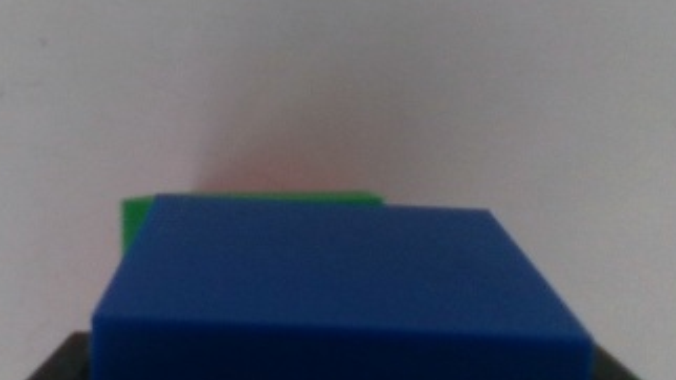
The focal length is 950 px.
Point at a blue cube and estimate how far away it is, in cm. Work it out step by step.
Pixel: (341, 345)
Edge pixels: (93, 363), (590, 363)
Size in pixels = 590 − 93 = 497 px
True size ≈ 5.7 cm
Distance from the camera = focal length × true size ÷ size in pixels = 950 × 5.7 ÷ 497 = 10.9 cm
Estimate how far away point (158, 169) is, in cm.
27.1
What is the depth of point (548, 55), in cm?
27.5
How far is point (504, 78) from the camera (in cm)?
27.5
